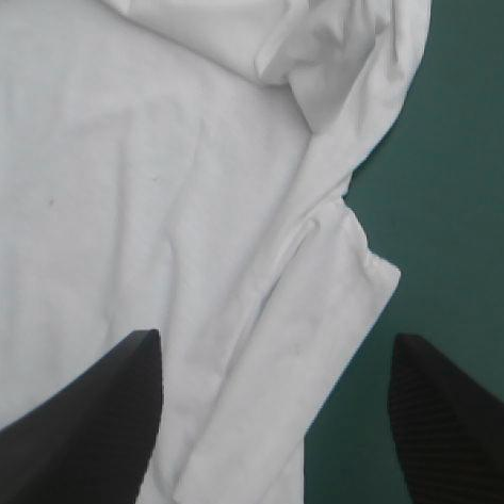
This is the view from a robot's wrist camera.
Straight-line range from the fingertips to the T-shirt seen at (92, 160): 0.286 m.
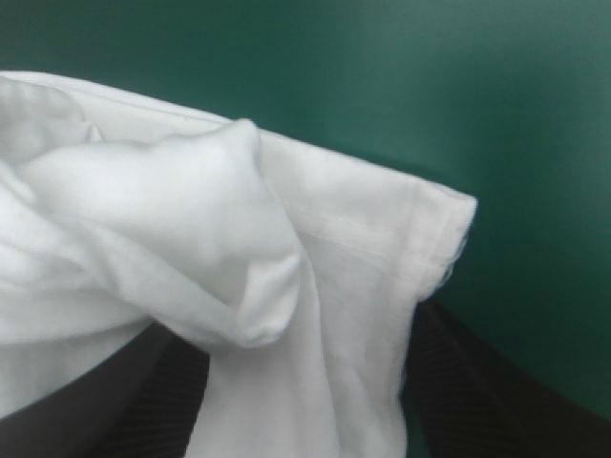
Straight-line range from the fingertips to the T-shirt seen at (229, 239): 0.032 m.
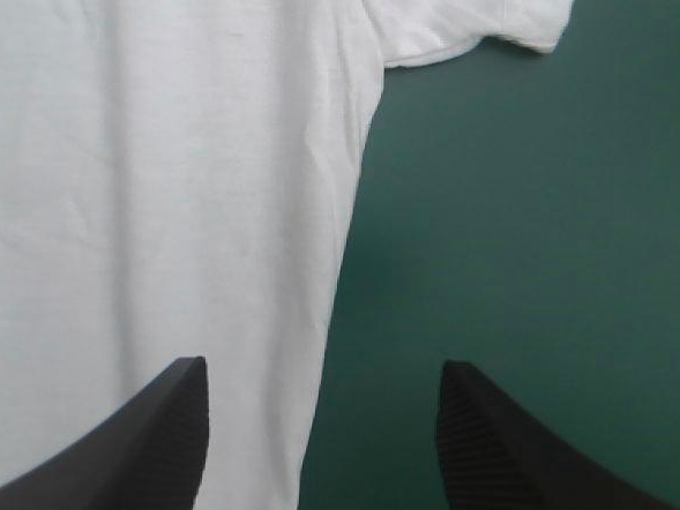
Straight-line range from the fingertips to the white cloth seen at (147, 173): 0.121 m.
